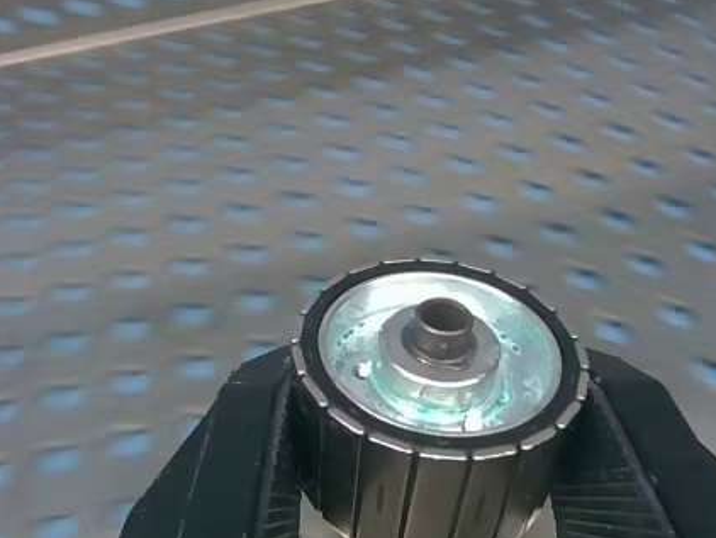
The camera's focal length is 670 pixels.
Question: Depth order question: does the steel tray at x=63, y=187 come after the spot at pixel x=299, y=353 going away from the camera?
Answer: yes

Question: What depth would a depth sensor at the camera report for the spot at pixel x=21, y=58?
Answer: approx. 25.8 cm

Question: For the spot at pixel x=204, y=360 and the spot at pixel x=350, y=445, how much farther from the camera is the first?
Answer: approx. 9.3 cm

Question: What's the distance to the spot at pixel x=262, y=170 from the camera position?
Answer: approx. 21.5 cm

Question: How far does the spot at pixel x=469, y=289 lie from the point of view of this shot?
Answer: approx. 9.7 cm

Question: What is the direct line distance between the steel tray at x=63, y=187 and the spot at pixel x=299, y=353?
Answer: approx. 16.4 cm

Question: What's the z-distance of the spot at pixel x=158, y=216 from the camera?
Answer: approx. 20.5 cm

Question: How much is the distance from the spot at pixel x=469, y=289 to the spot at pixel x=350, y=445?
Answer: approx. 3.2 cm

